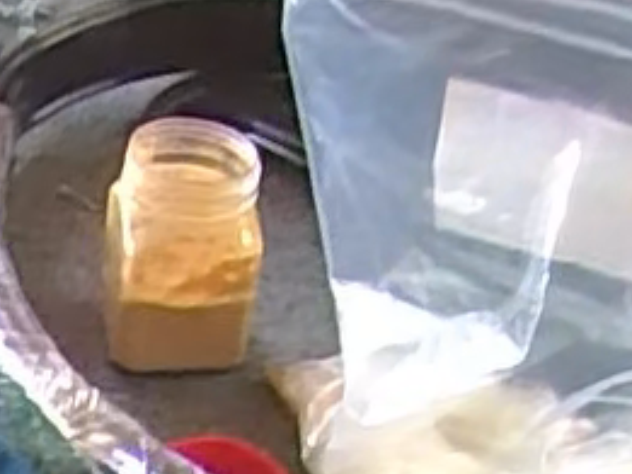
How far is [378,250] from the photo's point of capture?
45.0cm

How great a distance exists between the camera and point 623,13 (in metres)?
0.385

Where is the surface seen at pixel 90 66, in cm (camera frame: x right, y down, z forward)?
(-9.9, -7.5, 65.8)

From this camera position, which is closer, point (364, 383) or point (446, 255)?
point (364, 383)

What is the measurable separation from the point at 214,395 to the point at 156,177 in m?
0.083

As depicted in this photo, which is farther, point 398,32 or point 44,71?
point 44,71

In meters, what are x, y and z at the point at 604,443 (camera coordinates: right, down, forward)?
(0.089, 0.064, 0.477)

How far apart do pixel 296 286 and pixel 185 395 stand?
76mm

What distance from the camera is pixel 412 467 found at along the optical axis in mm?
463

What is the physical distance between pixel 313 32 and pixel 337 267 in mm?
77

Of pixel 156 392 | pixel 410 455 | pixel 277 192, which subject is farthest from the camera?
pixel 277 192

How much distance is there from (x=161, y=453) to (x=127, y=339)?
4.09 inches

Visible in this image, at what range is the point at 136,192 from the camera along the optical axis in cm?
50.3

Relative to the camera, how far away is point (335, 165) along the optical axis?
43.9 cm

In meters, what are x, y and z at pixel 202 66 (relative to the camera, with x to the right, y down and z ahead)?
(-0.052, -0.078, 0.683)

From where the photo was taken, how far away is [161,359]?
1.747 ft

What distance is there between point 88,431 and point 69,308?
140 mm

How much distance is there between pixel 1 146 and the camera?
0.575 meters

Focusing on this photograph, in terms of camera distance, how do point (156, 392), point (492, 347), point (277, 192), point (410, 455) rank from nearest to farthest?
point (492, 347) → point (410, 455) → point (156, 392) → point (277, 192)

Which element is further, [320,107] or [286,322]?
[286,322]

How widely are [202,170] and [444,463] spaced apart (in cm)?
13.0

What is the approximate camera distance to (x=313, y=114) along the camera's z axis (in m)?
0.440

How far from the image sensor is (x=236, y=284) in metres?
0.510
